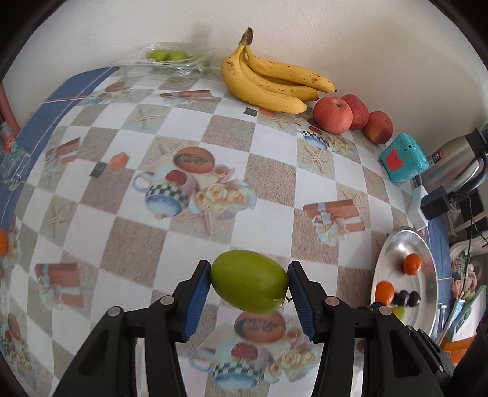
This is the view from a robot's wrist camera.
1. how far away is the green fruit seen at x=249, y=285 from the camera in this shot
3.6 in
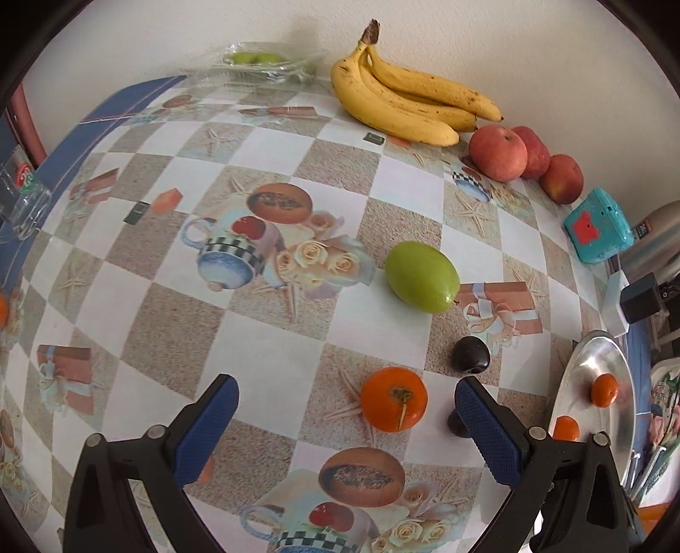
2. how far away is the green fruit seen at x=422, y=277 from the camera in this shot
5.8 in
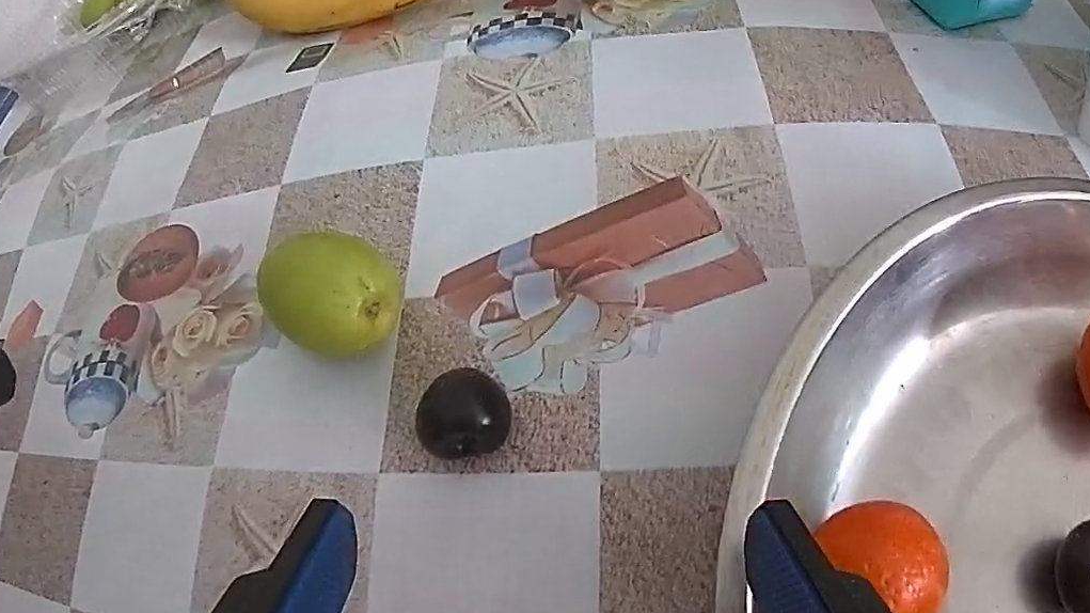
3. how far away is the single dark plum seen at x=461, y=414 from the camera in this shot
6.8 in
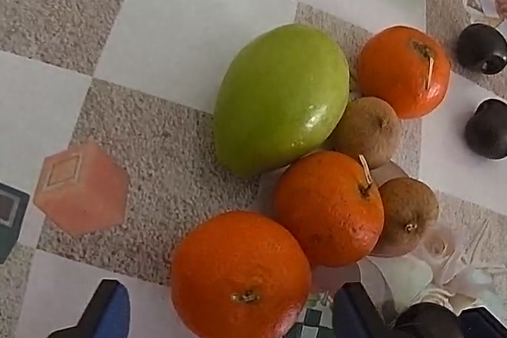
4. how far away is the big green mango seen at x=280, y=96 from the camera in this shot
5.1 in
